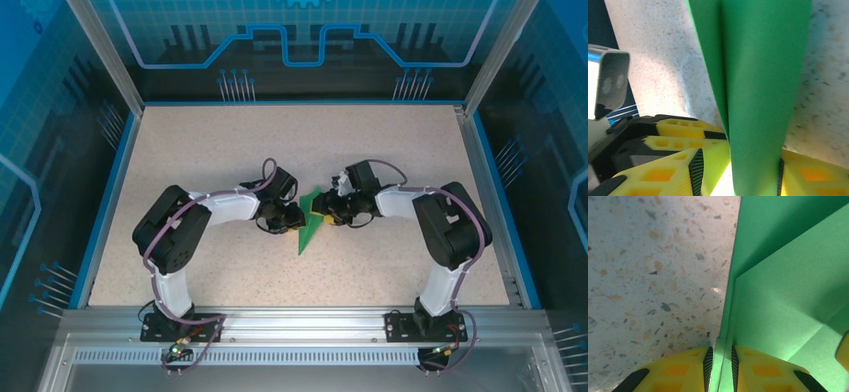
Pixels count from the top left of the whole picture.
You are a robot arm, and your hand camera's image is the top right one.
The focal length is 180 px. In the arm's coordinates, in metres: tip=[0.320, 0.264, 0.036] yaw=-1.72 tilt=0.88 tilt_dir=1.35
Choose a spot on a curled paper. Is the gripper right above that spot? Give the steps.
Curled paper: at (764, 71)
Going straight down, the gripper lands at: (736, 156)
Gap right in the picture ≈ 0.017 m
Gap up in the picture ≈ 0.051 m
Picture right, in the arm's axes = (cos(yaw), sin(yaw)) = (cos(-1.72), sin(-1.72)) = (-0.149, -0.989)
Picture up, in the arm's axes = (-sin(yaw), cos(yaw)) = (0.989, -0.149)
Move = gap right * picture right + gap up * picture up = 0.017 * (-0.149, -0.989) + 0.051 * (0.989, -0.149) = (0.048, -0.024) m
New position = tip + move = (0.320, 0.264) + (0.048, -0.024) = (0.368, 0.240) m
Distance to move = sqrt(0.048^2 + (-0.024)^2) = 0.054 m
Lined up (within 0.02 m)? 0.054 >= 0.02, so no
